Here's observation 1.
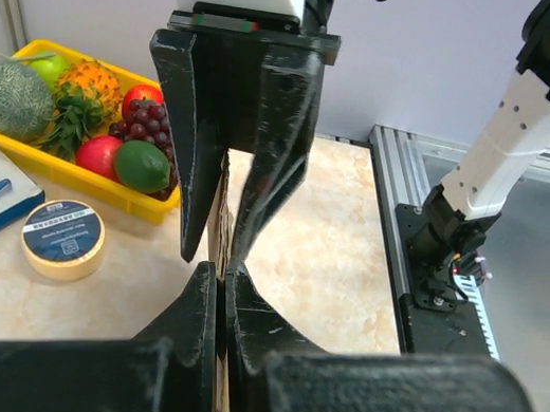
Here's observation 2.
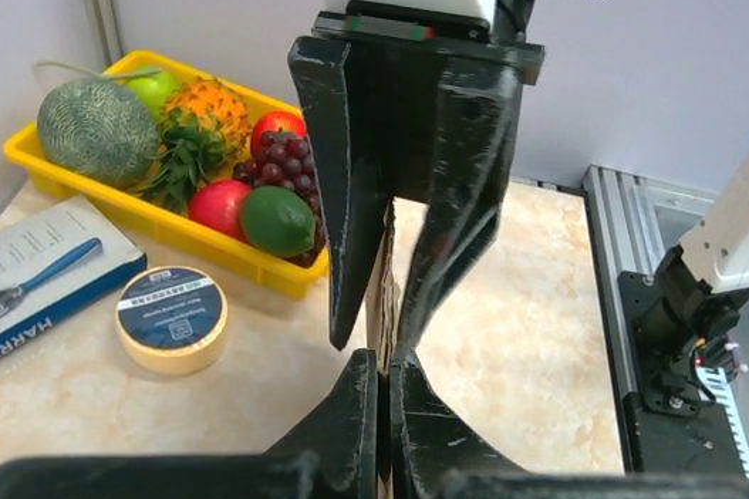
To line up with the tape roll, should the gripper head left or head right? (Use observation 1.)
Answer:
Left.
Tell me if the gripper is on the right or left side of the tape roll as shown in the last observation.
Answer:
Right.
